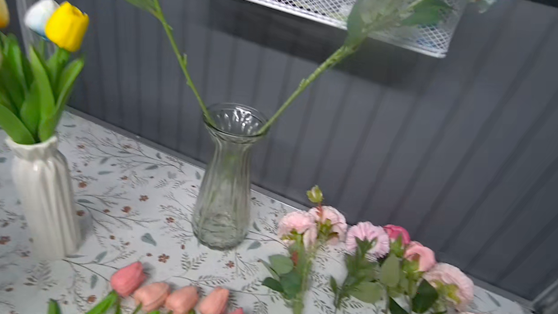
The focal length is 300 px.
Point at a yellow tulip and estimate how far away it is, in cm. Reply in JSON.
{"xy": [69, 21], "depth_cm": 30.9}
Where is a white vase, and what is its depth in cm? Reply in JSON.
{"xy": [42, 175], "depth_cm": 36.5}
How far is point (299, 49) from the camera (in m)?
0.529
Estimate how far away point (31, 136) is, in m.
0.350
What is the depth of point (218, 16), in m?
0.553
